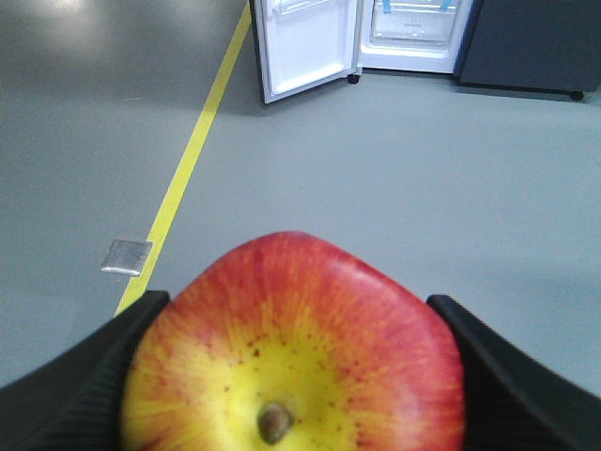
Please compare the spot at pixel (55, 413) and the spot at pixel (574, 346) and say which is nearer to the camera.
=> The spot at pixel (55, 413).
